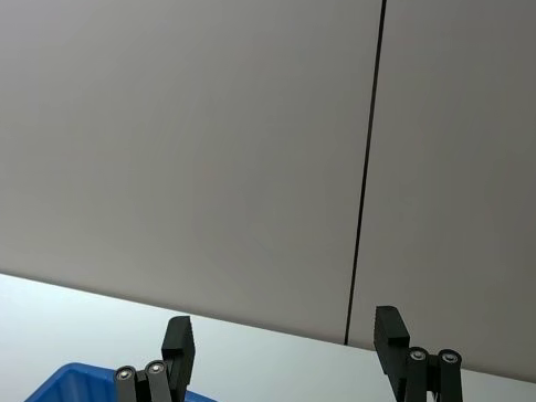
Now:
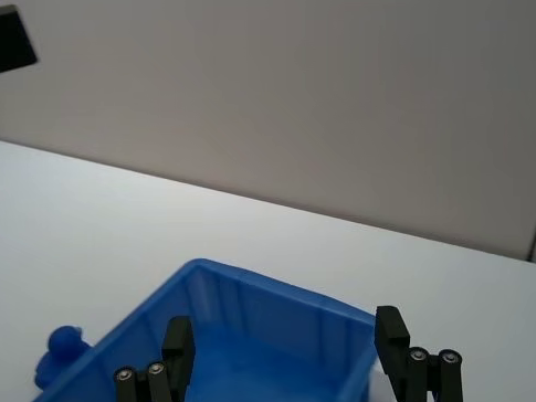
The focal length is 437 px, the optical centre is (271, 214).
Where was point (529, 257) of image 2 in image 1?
[345, 341]
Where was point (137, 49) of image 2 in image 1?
[21, 170]
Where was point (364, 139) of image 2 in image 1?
[217, 252]
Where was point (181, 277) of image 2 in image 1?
[55, 381]
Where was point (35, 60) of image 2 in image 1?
out of view
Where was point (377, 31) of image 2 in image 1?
[222, 174]
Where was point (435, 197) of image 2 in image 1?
[275, 296]
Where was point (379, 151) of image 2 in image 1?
[230, 261]
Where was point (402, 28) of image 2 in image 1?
[240, 173]
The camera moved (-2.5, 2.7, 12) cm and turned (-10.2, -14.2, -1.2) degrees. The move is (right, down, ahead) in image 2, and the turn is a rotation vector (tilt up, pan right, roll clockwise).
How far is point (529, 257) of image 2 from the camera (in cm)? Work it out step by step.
Same point in image 1: (345, 341)
Lens distortion: small
Corrected for the turn = (345, 341) rotated by (10.2, 14.2, 1.2) degrees = (457, 269)
Parallax in x = 457 - 529 = -72 px
Pixels from centre = 457 - 271 = 186 px
Depth = (focal length * move right - pixels from centre * move ahead) / parallax = (437 * (-2.5) - 186 * 12) / (-72) = (-1092.5 - 2232) / (-72) = -3324.5 / (-72) = 46.2 cm
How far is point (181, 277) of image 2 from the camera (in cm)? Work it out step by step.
Same point in image 1: (55, 381)
Lens distortion: small
Corrected for the turn = (55, 381) rotated by (10.2, 14.2, 1.2) degrees = (182, 284)
Parallax in y = 284 - 277 = 7 px, too small to triangulate
Depth by eye ~ 36.3 cm
